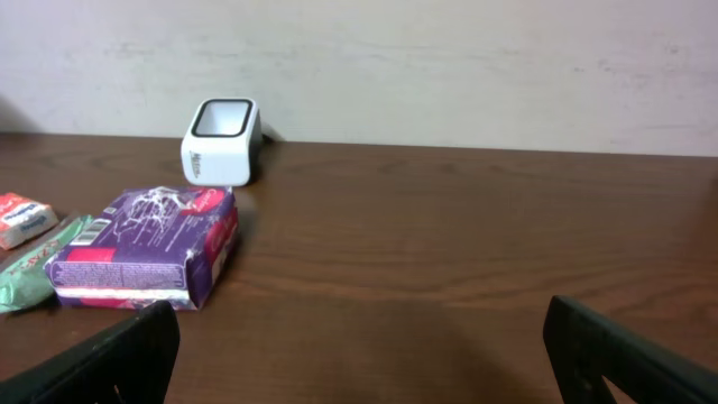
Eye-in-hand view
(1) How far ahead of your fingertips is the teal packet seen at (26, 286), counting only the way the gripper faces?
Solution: Approximately 15.5 centimeters
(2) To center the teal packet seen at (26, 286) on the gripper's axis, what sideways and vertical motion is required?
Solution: Left 25.8 centimeters, then down 10.7 centimeters
